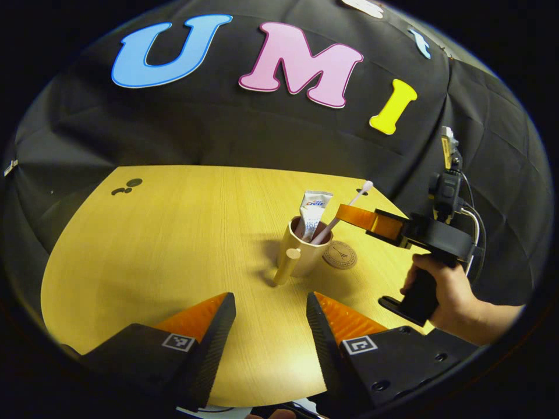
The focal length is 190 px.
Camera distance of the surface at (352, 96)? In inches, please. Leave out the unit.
19.3
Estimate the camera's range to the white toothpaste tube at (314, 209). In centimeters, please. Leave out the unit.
29.4
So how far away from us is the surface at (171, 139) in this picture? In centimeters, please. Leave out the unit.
49.5
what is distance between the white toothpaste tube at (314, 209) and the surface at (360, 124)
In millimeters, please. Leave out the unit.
536
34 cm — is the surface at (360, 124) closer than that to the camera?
No
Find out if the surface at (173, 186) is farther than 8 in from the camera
Yes
